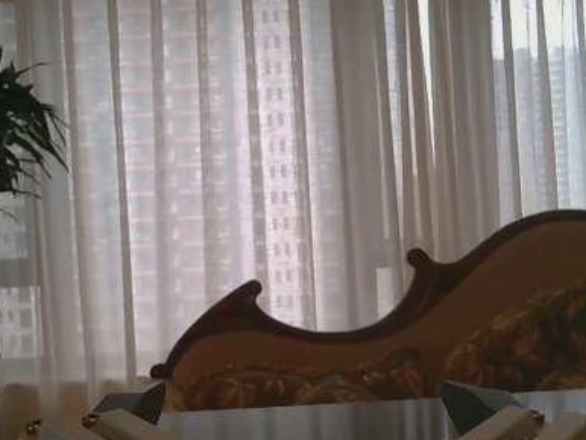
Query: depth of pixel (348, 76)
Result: 260.2 centimetres
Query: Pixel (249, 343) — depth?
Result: 189.2 centimetres
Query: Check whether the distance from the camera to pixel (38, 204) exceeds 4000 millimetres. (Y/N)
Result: N
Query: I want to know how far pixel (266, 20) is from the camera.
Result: 258.4 centimetres
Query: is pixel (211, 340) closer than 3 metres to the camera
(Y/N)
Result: Y
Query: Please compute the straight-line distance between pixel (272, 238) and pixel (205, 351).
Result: 76.7 centimetres
